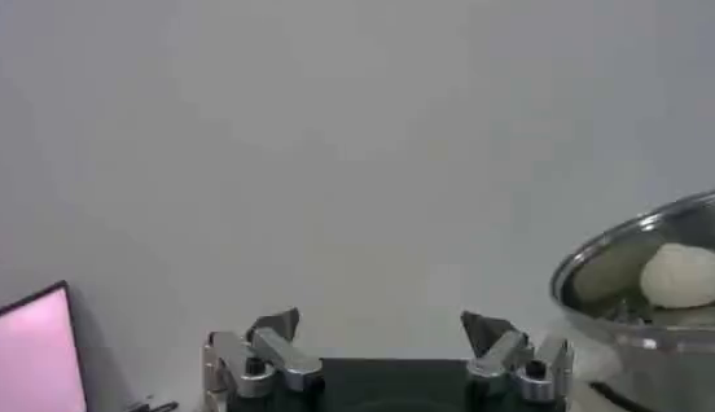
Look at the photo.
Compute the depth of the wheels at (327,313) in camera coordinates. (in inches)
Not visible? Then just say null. null
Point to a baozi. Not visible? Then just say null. (687,275)
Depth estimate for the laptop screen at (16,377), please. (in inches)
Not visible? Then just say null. Around 28.8 in.
